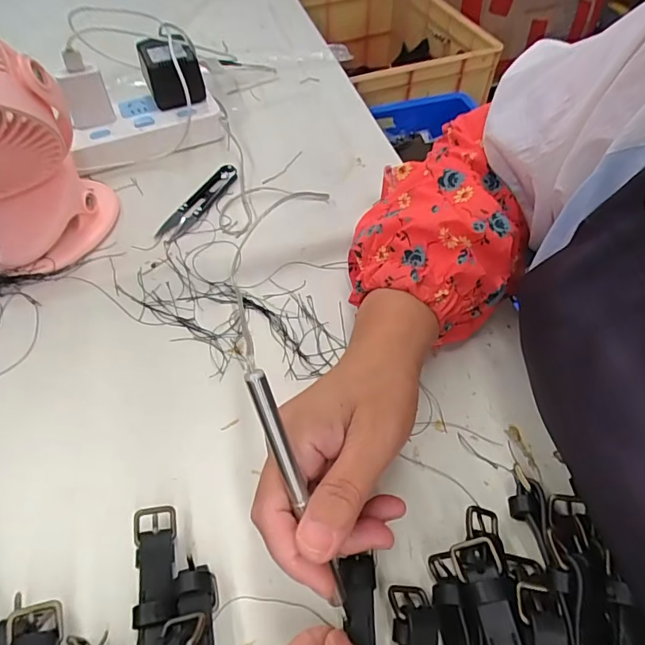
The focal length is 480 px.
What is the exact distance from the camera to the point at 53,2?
548 mm

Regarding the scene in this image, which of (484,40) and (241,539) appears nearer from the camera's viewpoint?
(241,539)

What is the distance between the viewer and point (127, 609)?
9.85 inches

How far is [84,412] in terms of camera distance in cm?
31.6

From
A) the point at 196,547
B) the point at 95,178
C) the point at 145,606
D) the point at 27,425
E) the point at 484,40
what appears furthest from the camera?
the point at 484,40

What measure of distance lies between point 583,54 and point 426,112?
0.867 metres

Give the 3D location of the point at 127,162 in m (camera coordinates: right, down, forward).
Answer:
(-0.178, -0.146, 0.440)

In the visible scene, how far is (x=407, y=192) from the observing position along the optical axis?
0.340 metres

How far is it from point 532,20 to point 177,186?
4.896 feet

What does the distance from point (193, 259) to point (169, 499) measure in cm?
17.7

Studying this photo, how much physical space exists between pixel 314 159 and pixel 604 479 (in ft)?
1.168

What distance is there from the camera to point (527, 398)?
0.321m

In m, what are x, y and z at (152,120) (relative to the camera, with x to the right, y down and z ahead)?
(-0.157, -0.186, 0.443)

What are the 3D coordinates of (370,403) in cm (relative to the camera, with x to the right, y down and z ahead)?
(2.3, 3.9, 23.3)

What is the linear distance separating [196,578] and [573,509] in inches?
8.00

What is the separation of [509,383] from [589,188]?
143 millimetres

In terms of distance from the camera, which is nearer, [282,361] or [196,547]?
[196,547]

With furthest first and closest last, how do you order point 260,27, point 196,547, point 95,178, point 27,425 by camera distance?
1. point 260,27
2. point 95,178
3. point 27,425
4. point 196,547

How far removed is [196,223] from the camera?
40.1cm

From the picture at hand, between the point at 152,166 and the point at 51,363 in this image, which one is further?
the point at 152,166

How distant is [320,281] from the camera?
14.95 inches

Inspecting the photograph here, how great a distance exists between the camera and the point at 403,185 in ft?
1.150

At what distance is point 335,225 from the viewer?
40.6 cm
